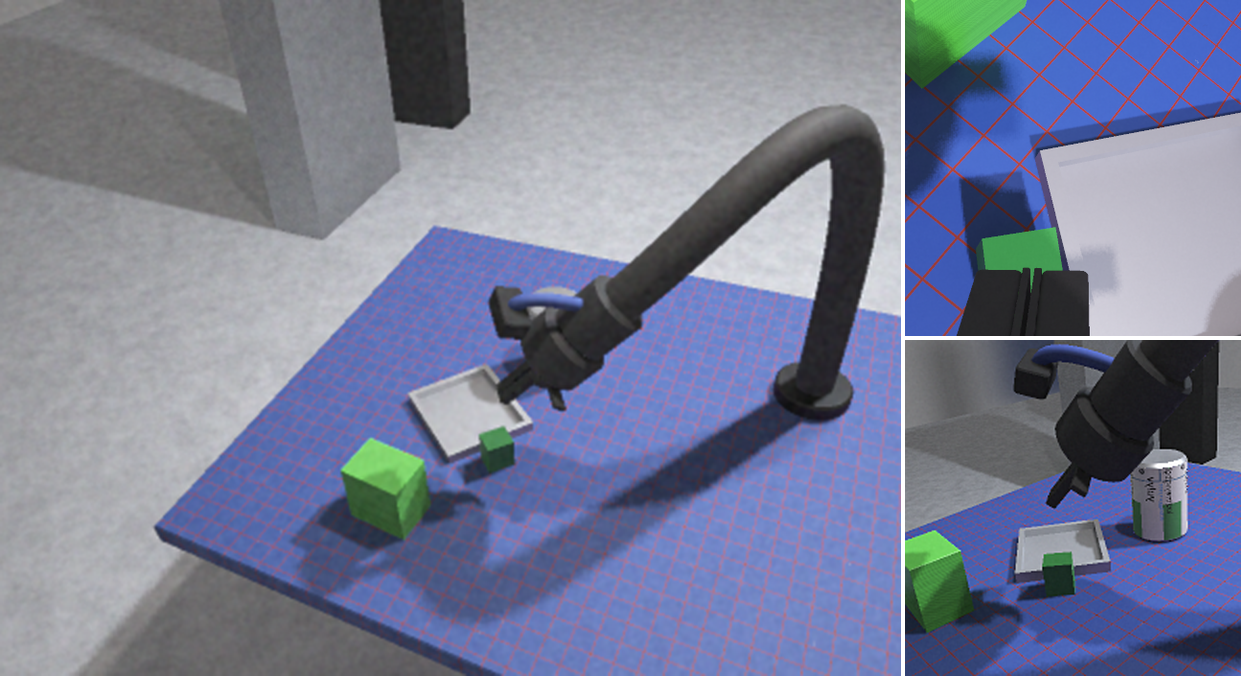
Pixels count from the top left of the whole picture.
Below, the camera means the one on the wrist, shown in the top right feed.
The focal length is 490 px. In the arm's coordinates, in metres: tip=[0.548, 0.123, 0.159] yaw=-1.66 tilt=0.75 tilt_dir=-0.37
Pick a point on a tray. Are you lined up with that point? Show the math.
Tray: pixel (1186, 240)
Going straight down, the gripper lands at: (998, 293)
Gap right in the picture ≈ 0.096 m
Gap up in the picture ≈ 0.027 m
Picture right, in the arm's axes = (cos(yaw), sin(yaw)) = (cos(-1.66), sin(-1.66)) = (-0.089, -0.996)
Picture up, in the arm's axes = (-sin(yaw), cos(yaw)) = (0.996, -0.089)
Move = gap right × picture right + gap up × picture up = 0.096 × (-0.089, -0.996) + 0.027 × (0.996, -0.089) = (0.018, -0.098) m
New position = tip + move = (0.548, 0.123) + (0.018, -0.098) = (0.566, 0.025) m
Length of the move = √(0.018² + (-0.098)²) = 0.100 m
Lined up (within 0.02 m)? 0.100 ≥ 0.02, so no
